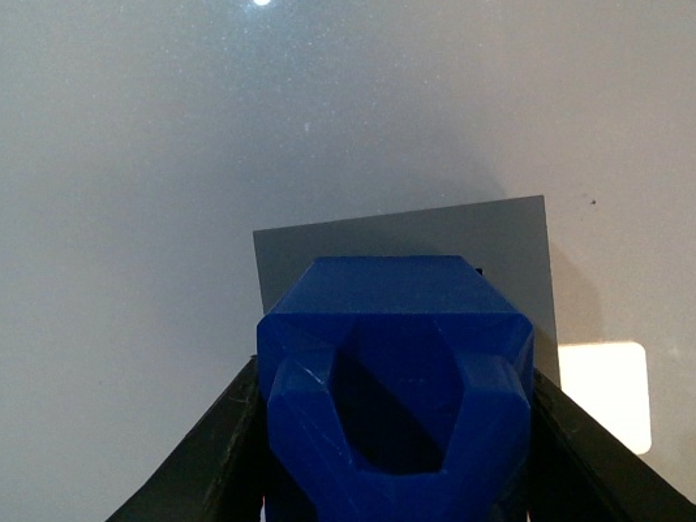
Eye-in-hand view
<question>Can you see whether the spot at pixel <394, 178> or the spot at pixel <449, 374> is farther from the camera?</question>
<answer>the spot at pixel <394, 178></answer>
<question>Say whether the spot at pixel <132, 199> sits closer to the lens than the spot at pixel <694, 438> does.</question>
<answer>no</answer>
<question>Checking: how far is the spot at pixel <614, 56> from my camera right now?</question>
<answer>approximately 20.9 centimetres</answer>
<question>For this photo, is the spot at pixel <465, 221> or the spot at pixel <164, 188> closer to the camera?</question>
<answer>the spot at pixel <465, 221></answer>
